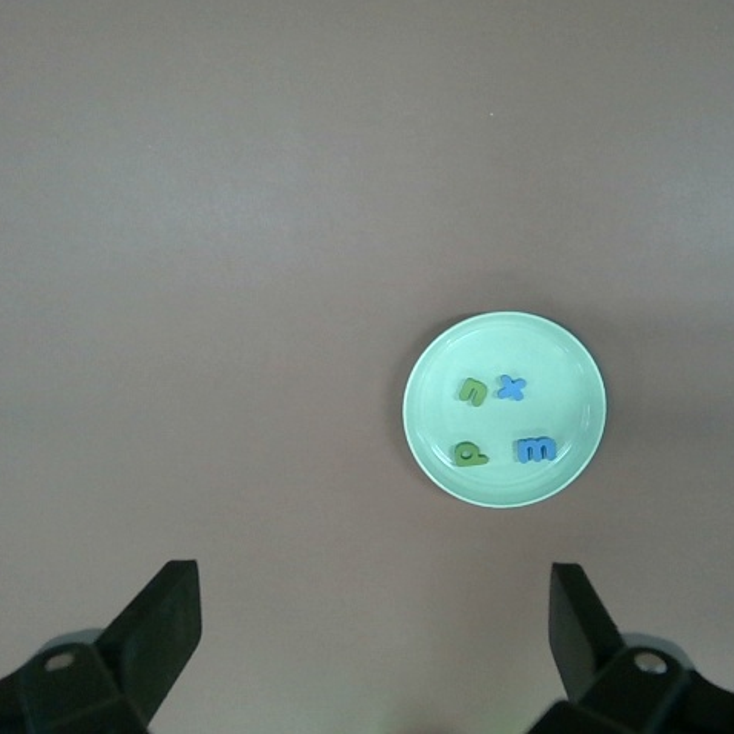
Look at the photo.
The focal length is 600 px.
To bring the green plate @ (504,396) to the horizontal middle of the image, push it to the left.
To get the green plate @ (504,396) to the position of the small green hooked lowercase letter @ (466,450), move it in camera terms 2 inches to the left, 2 inches down and 0 inches forward.
